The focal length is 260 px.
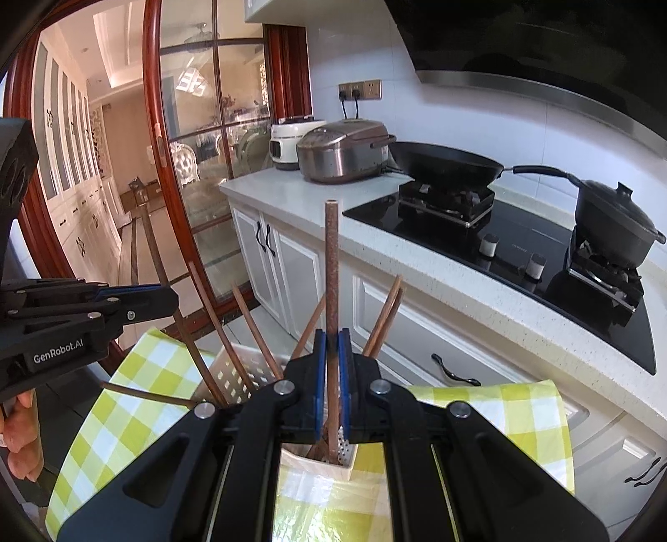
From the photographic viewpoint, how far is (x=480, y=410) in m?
0.282

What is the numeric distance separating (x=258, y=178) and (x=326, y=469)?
3.620ft

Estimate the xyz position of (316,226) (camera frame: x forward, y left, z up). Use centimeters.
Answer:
(59.0, 3.6, 11.3)

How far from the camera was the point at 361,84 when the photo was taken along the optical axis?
91.0 cm

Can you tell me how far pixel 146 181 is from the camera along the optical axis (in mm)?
4082

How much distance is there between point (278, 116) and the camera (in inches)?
47.39

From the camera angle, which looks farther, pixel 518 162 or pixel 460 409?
pixel 518 162

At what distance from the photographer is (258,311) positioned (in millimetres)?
1495

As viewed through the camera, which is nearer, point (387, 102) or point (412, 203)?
point (412, 203)

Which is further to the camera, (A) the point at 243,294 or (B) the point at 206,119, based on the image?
(A) the point at 243,294

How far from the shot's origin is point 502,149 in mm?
634

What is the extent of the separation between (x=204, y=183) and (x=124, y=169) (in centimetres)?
453.9

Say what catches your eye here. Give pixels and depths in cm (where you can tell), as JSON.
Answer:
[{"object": "white perforated utensil basket", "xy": [234, 375], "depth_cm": 23.7}, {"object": "red-framed glass door", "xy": [183, 166]}]

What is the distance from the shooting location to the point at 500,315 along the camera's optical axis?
0.312m

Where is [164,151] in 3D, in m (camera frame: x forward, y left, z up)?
(0.894, 0.772, 0.565)

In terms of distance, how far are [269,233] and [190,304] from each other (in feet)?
3.674

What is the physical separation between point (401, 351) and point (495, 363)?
0.243 metres

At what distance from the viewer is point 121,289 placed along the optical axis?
11.4cm
